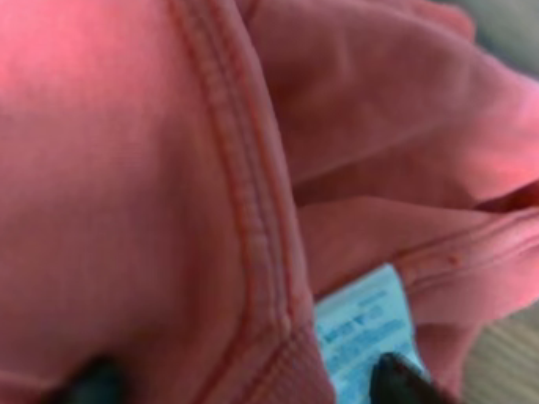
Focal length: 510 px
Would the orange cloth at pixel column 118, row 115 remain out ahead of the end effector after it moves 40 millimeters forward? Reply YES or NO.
NO
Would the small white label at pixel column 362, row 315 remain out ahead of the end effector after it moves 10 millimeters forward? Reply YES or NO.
YES
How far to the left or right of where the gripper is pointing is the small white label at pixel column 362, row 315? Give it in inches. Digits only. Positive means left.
-1.1
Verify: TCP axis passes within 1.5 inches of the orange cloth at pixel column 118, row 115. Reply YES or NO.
NO
